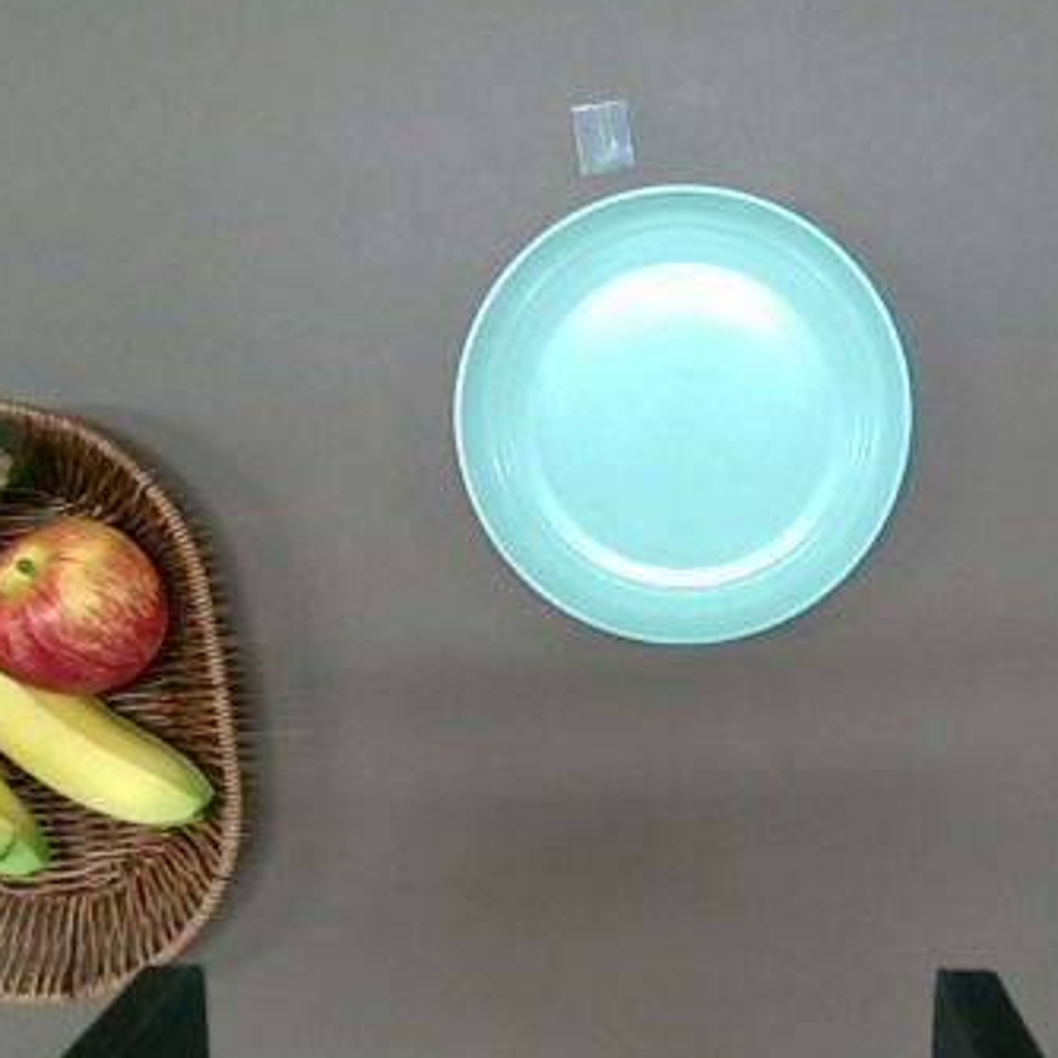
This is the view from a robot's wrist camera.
What's the camera's distance to the small pale tag at <600, 137>? Roughly is fine. Answer in a sentence. The camera depth at the small pale tag at <600, 137> is 54 cm.
Q: distance between the pale mint-green plate at <685, 416> and the small pale tag at <600, 137>? Roughly is fine. Answer in a sentence. The pale mint-green plate at <685, 416> and the small pale tag at <600, 137> sit about 13 cm from each other.
For a 45 cm opening, is the pale mint-green plate at <685, 416> narrow enough? Answer yes or no. yes
Give an estimate of the distance between the red apple at <68, 603> and the brown wicker basket at <106, 917>. Roughly is fine. Answer in a sentence. Measured point to point, the red apple at <68, 603> and the brown wicker basket at <106, 917> are 16 cm apart.
